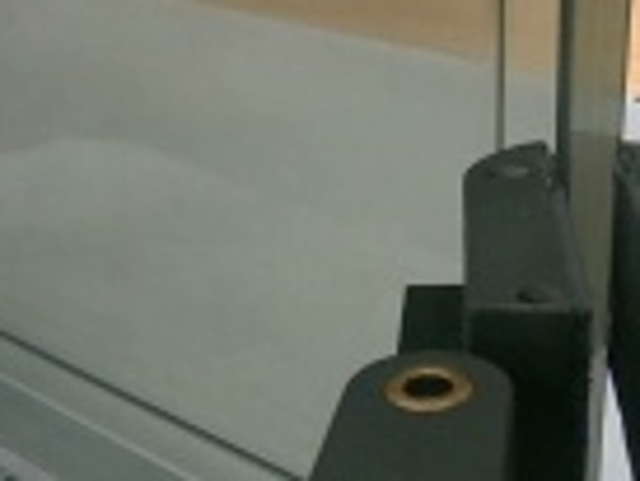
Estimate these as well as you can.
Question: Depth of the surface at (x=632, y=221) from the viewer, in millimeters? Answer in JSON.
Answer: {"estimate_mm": 89}

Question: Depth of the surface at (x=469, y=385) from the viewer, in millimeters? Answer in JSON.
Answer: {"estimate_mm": 70}

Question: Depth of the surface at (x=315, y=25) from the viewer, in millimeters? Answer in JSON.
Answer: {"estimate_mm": 125}

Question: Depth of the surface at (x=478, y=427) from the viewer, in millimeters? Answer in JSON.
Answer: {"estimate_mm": 66}

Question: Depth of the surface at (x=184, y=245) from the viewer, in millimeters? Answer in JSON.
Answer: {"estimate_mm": 169}

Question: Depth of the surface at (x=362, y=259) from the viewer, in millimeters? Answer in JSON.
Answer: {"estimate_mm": 137}

